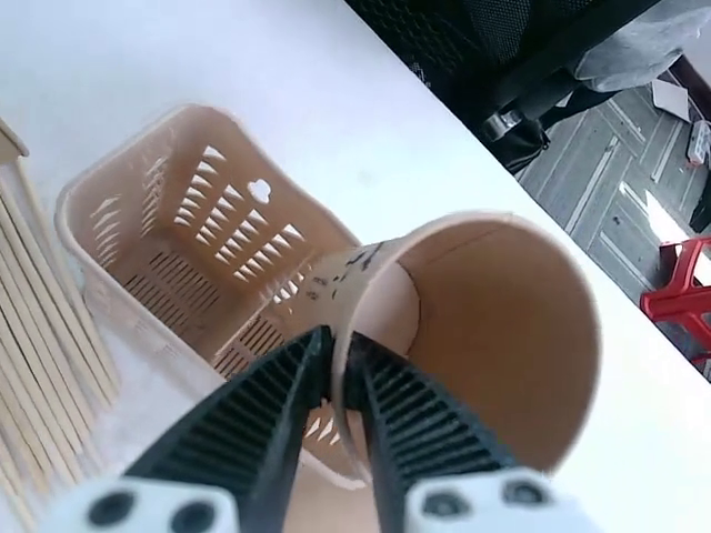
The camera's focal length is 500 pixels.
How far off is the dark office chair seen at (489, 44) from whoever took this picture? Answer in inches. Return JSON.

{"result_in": 20.7}

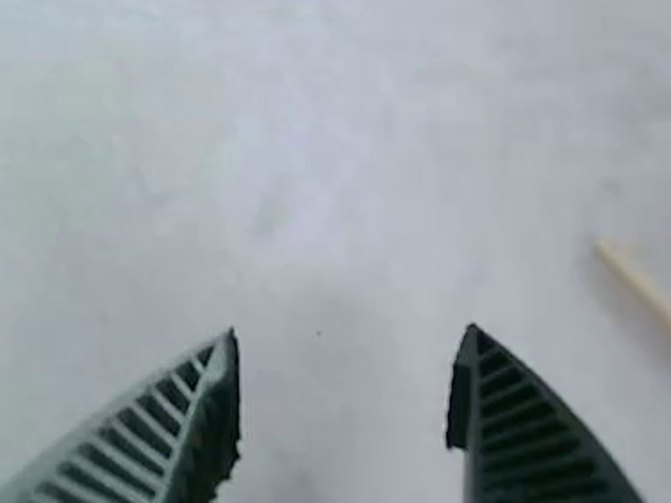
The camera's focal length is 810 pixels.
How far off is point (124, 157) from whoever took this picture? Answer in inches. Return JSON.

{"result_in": 7.6}

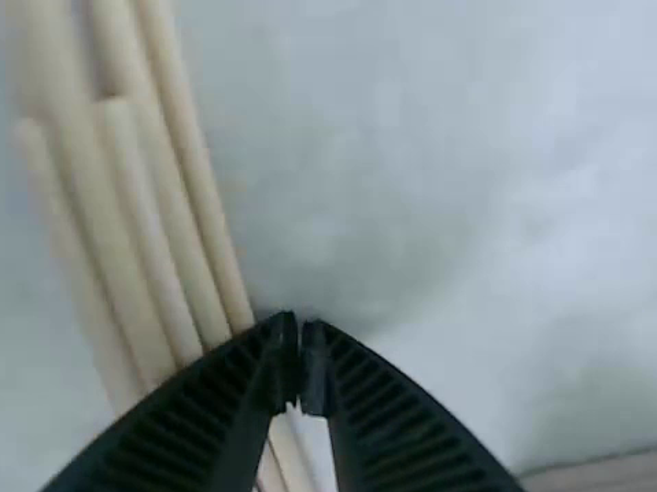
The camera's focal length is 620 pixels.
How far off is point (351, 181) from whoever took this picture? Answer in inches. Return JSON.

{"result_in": 4.7}

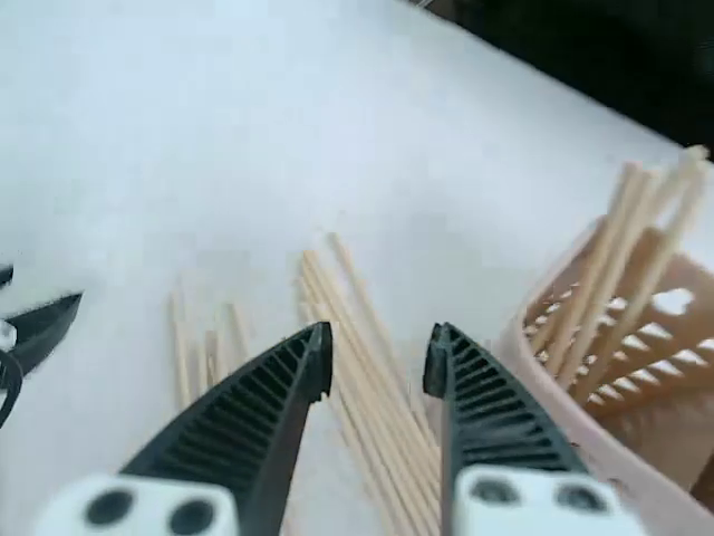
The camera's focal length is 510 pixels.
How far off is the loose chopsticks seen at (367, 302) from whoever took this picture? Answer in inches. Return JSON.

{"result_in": 13.2}

